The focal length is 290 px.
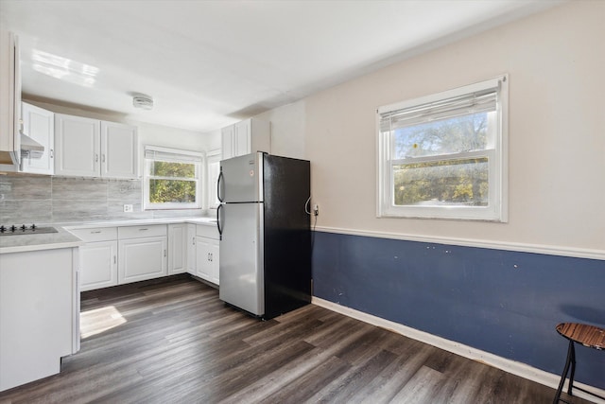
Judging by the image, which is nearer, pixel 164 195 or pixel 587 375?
pixel 587 375

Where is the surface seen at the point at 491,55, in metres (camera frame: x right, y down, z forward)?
(1.34, -1.04, 2.03)

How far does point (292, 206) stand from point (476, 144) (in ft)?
5.72

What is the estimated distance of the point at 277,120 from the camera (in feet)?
12.1

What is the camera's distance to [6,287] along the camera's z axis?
68.9 inches

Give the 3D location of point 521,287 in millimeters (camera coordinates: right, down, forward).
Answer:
(1455, 566, 1901)

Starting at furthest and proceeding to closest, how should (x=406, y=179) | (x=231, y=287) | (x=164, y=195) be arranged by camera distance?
(x=164, y=195) > (x=231, y=287) > (x=406, y=179)

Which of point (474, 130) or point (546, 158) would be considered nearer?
point (546, 158)

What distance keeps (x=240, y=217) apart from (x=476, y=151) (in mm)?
2156

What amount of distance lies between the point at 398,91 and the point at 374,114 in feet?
0.93

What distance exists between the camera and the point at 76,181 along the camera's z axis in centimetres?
370

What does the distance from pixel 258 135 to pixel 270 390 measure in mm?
2785

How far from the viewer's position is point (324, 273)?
123 inches

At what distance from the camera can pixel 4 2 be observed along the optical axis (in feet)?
5.72

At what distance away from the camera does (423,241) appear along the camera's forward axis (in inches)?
92.7

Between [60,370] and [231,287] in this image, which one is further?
[231,287]

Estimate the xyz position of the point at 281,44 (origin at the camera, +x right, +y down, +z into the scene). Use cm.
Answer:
(-17, -123, 224)

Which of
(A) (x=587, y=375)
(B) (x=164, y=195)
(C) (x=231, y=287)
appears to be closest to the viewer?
(A) (x=587, y=375)

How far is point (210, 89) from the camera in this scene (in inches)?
121

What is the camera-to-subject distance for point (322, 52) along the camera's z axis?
2.35 meters

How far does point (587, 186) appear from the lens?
5.53 ft

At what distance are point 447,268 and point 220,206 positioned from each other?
231 cm

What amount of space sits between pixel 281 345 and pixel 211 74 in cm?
251
